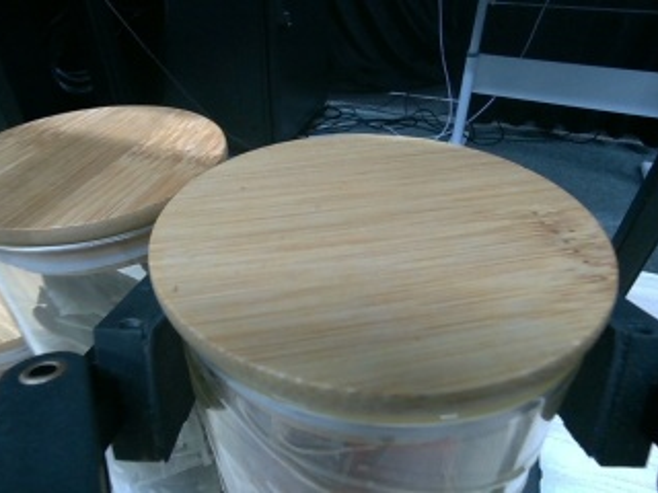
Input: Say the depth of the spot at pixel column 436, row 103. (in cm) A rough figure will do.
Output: about 202 cm
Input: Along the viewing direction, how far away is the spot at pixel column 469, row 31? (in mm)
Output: about 1747 mm
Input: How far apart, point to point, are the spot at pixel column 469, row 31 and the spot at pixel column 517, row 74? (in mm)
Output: about 274 mm
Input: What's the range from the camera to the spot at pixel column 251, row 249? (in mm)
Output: about 69 mm
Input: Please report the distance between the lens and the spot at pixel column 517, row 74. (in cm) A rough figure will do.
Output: about 164 cm
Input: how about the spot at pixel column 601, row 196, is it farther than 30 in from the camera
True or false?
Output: true
